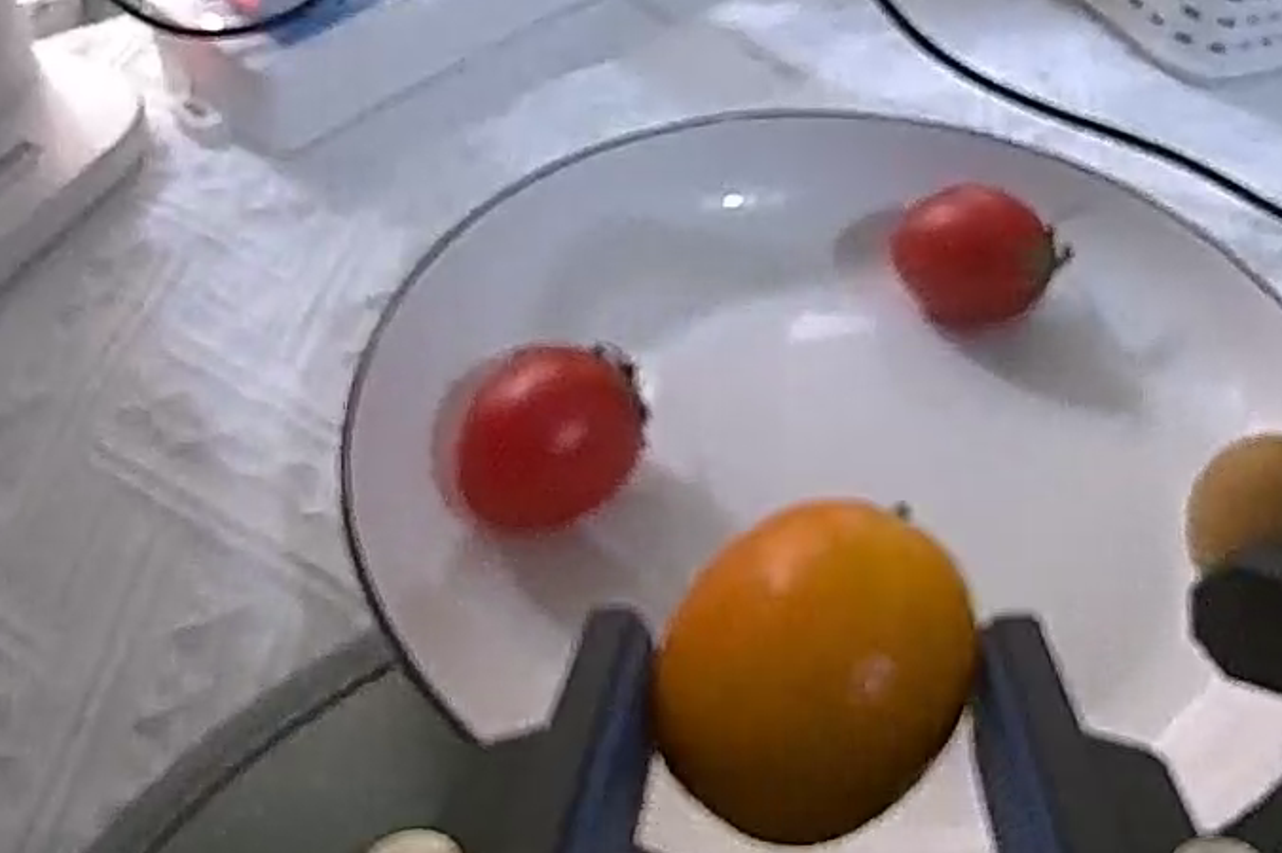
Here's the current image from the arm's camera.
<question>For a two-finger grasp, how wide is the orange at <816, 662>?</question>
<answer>Something like 2.9cm.</answer>
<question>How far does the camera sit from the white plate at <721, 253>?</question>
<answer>That's 24.1cm.</answer>
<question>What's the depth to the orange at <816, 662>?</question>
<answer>10.4cm, roughly.</answer>
